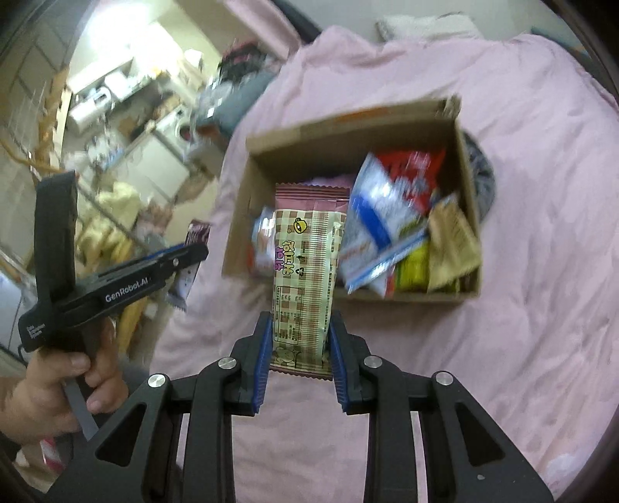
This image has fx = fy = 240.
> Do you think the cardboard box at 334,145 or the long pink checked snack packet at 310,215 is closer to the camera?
The long pink checked snack packet.
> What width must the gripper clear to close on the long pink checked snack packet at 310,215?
2.7 centimeters.
